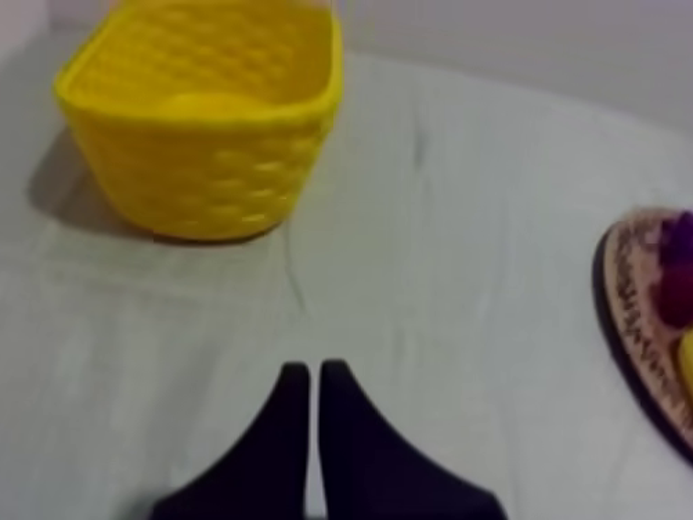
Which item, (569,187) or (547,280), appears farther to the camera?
(569,187)

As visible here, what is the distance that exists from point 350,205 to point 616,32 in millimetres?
457

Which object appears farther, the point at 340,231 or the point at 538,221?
the point at 538,221

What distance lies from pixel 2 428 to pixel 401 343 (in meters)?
0.257

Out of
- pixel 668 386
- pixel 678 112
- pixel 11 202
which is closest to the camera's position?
pixel 668 386

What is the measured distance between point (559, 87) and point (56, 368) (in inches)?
26.11

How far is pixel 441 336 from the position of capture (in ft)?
1.175

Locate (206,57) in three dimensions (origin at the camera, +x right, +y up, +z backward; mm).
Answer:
(-133, 197, -480)

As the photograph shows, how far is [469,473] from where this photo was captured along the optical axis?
11.35 inches

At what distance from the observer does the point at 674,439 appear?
1.058ft

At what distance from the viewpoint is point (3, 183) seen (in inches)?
15.42

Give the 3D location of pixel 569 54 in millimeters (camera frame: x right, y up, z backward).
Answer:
(294, 266, -619)

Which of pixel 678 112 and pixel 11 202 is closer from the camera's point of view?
pixel 11 202

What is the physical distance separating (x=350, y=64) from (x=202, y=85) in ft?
0.662

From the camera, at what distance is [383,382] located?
1.070 ft

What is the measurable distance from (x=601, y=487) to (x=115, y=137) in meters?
0.371

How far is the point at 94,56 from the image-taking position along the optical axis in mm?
354

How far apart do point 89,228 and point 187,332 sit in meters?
0.127

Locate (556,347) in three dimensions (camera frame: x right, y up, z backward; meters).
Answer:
(0.155, -0.064, -0.368)

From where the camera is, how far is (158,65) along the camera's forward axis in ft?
1.508

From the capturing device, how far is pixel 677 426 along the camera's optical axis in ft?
1.036

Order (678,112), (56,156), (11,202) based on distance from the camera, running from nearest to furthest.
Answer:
(11,202)
(56,156)
(678,112)

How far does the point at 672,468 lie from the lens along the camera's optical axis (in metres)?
0.305
